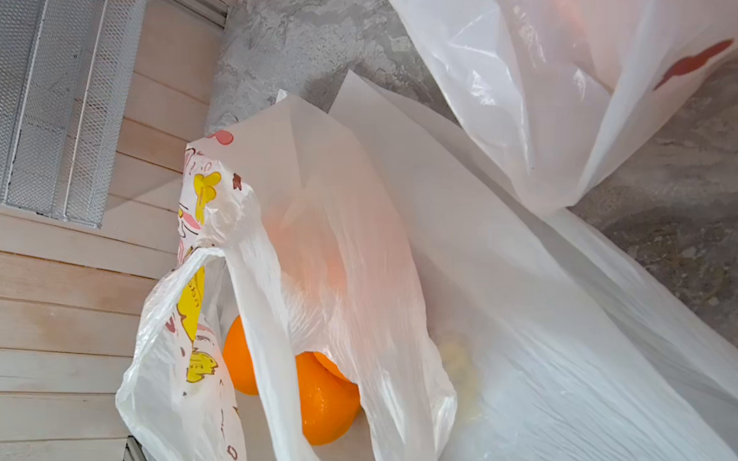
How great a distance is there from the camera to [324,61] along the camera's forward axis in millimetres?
454

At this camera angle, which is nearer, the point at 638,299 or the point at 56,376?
the point at 638,299

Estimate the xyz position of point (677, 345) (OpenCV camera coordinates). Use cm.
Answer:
(12.6, 4.6, 19.5)

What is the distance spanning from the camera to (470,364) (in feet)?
0.845

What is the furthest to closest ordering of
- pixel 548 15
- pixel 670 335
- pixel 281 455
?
pixel 670 335 → pixel 548 15 → pixel 281 455

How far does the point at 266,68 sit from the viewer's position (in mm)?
559

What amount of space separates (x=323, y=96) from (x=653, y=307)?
1.092ft

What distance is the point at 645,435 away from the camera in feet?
0.635

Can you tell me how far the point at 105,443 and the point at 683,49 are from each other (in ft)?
2.821

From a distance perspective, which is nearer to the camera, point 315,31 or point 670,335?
point 670,335

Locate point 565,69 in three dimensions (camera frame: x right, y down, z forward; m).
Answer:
(0.071, -0.055, 0.179)

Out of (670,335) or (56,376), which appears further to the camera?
(56,376)

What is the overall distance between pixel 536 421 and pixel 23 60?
0.689 meters

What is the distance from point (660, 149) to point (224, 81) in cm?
60.0

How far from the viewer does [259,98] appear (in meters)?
0.559

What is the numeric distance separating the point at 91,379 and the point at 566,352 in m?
0.734

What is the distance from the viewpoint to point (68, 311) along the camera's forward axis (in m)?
0.622

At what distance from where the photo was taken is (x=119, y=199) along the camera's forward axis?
2.184 ft

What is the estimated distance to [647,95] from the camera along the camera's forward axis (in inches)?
5.81

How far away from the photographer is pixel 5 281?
56.6 centimetres

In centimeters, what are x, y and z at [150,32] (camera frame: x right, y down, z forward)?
(-36.2, -30.2, 68.8)

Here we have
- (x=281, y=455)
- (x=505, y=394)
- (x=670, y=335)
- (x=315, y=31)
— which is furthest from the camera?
(x=315, y=31)
